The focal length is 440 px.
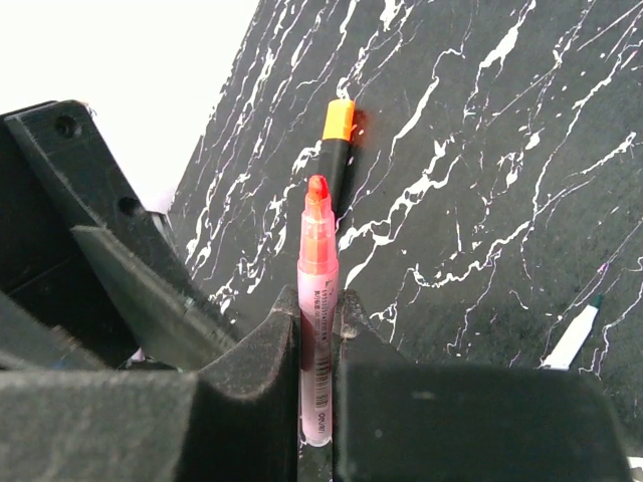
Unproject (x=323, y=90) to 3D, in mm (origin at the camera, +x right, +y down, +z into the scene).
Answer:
(2, -135, 395)

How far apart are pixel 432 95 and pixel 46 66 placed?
47.0cm

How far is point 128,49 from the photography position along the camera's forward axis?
0.55 metres

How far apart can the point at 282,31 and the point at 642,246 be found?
0.42m

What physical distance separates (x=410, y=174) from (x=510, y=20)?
11.0cm

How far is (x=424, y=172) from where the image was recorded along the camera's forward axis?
0.28 m

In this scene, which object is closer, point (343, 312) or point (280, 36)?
point (343, 312)

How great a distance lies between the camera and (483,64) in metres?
0.27

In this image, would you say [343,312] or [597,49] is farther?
[597,49]

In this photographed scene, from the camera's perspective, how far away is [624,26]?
0.20 meters

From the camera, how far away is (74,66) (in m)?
0.54

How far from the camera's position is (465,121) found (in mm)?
268

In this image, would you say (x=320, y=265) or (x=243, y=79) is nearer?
(x=320, y=265)

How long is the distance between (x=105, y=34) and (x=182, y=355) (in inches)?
20.21

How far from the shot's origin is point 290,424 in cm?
7.4

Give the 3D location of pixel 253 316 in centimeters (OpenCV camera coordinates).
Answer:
(-6.2, 7.0, 40.7)

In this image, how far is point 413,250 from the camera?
0.912 ft
